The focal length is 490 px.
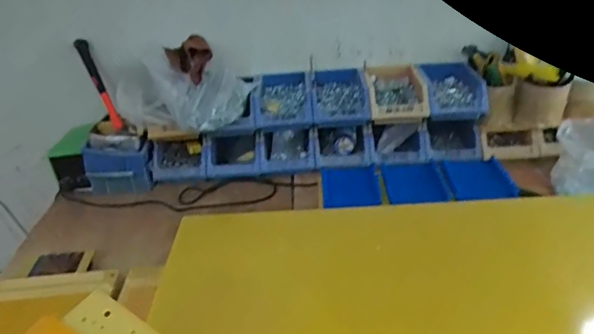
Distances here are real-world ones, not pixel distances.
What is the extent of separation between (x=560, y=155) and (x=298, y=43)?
2.097ft

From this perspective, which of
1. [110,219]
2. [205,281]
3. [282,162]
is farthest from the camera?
[282,162]

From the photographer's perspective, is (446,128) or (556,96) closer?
(556,96)

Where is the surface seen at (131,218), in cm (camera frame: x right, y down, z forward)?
(-35.6, 11.0, 105.7)

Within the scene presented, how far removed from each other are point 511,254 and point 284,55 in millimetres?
700

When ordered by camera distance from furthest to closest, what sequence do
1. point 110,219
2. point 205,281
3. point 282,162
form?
point 282,162 → point 110,219 → point 205,281

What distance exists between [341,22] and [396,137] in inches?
12.13

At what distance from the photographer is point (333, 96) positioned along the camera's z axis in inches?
46.97

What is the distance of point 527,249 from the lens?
75.9cm

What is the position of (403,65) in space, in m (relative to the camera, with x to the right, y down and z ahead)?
(0.267, -0.256, 1.238)

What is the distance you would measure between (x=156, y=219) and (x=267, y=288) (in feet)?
1.467

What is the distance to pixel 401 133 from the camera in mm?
1175

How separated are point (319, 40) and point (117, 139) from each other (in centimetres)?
52.7

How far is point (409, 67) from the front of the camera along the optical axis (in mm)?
1213

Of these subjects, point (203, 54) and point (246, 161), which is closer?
point (203, 54)

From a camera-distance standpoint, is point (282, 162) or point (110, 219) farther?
point (282, 162)

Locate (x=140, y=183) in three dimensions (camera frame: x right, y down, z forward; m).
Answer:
(-0.360, 0.037, 1.131)

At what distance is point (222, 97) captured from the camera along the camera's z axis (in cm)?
108.3

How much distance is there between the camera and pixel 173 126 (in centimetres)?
106.2

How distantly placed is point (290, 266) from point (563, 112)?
777 mm

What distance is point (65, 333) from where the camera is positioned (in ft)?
1.360

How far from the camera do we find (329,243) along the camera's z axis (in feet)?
2.460

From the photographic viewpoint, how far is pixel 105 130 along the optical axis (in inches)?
46.66
